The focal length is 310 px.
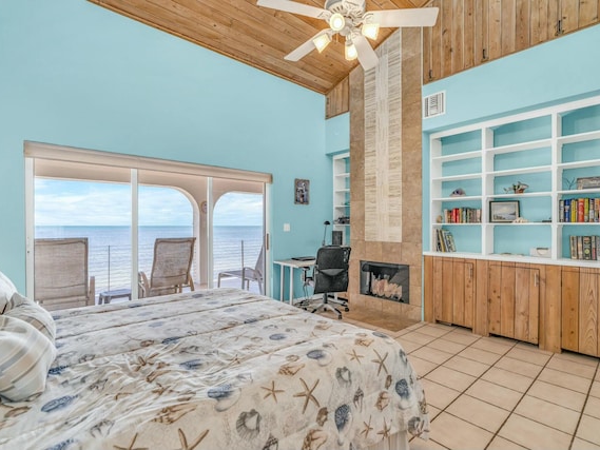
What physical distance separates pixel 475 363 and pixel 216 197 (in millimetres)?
3430

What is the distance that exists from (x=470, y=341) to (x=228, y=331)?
2.69m

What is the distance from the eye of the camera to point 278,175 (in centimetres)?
463

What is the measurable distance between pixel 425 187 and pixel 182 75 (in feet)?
10.5

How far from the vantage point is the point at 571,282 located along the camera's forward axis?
8.99 feet

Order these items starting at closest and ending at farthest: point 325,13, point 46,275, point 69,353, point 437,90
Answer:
point 69,353
point 325,13
point 46,275
point 437,90

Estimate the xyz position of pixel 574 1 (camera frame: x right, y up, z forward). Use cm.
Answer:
(247, 201, 268)

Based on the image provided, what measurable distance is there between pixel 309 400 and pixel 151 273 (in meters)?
2.98

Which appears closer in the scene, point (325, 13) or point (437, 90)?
point (325, 13)

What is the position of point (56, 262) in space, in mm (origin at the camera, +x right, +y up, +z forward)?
(-2317, -362, 3086)

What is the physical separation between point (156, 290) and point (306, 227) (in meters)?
2.31

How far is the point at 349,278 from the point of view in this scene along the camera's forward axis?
464 cm

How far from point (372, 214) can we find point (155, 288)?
289cm

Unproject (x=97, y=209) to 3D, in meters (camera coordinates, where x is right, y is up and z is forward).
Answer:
(-2.12, 0.17, 3.37)

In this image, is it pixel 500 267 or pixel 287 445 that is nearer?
pixel 287 445

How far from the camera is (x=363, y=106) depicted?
4484mm

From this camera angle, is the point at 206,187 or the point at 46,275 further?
the point at 206,187

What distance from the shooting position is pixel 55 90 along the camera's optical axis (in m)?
3.02

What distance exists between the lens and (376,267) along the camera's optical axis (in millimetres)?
4351

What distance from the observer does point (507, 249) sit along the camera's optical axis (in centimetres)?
347

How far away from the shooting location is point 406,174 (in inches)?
155

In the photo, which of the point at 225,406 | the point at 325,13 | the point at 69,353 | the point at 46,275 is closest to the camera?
the point at 225,406

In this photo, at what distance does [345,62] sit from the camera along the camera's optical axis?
4566 millimetres
